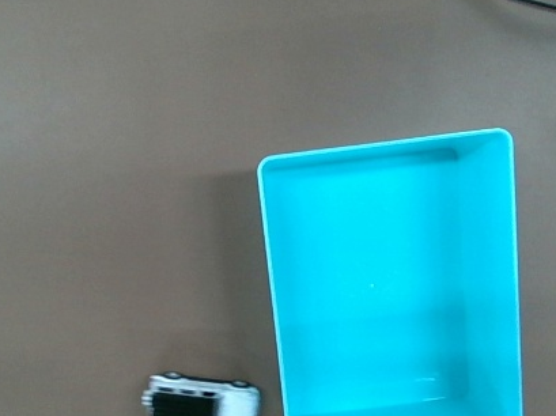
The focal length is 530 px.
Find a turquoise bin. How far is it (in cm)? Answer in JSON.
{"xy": [392, 235], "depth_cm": 60.4}
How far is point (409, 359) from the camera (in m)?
0.627
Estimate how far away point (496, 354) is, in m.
0.569
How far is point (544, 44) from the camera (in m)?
0.571
